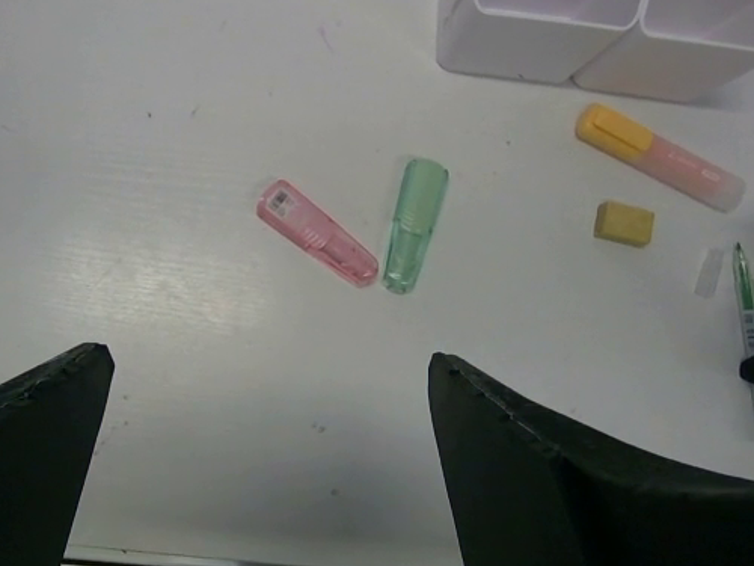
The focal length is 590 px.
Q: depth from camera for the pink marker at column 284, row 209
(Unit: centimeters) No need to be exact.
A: Roughly 36 centimetres.
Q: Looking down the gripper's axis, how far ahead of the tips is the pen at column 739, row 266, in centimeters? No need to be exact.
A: Still 19 centimetres.
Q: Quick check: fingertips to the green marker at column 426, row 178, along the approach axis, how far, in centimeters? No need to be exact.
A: Close to 21 centimetres.
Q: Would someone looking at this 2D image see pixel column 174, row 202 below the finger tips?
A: No.
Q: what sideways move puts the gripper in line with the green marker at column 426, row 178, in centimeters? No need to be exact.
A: 9 centimetres to the right or so.
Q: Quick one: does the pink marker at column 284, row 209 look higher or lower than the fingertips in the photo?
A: The pink marker at column 284, row 209 is higher in the photo.
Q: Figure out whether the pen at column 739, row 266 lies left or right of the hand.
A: Right, that's it.
